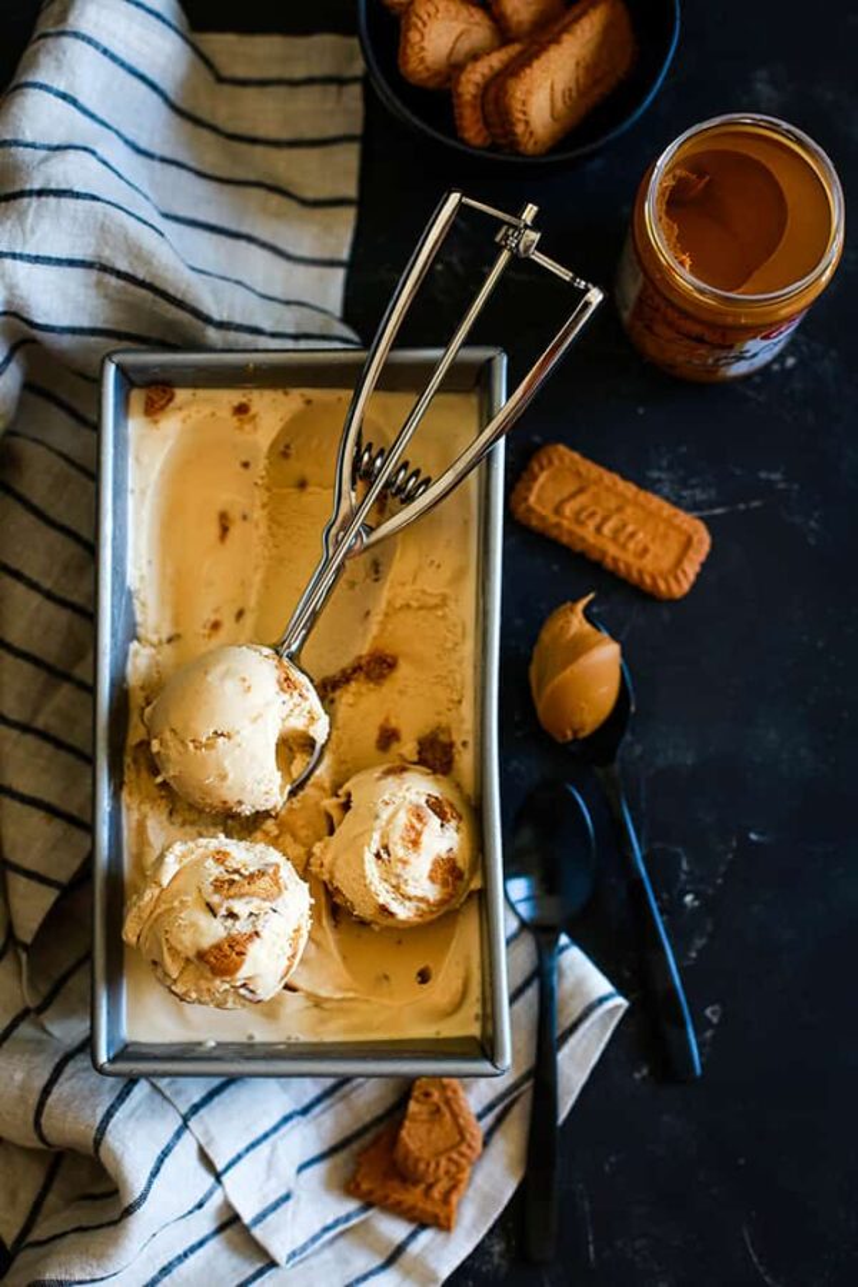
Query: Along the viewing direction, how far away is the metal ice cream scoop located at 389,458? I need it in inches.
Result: 25.3 inches
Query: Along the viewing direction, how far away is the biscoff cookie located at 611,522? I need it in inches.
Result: 28.1 inches
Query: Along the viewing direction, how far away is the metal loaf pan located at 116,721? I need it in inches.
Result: 25.7 inches
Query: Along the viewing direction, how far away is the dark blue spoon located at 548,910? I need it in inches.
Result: 27.5 inches
